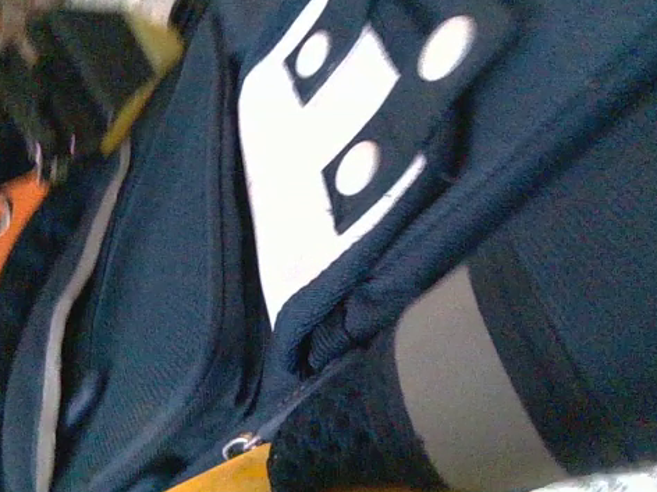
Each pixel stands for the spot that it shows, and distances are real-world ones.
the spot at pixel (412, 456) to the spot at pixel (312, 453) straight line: 0.6 inches
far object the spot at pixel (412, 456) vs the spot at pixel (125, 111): The spot at pixel (125, 111)
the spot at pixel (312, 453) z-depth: 2.9 inches
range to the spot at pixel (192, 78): 10.0 inches
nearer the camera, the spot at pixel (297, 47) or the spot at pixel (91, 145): The spot at pixel (297, 47)
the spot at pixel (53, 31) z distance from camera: 9.8 inches
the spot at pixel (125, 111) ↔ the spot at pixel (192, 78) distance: 1.6 inches
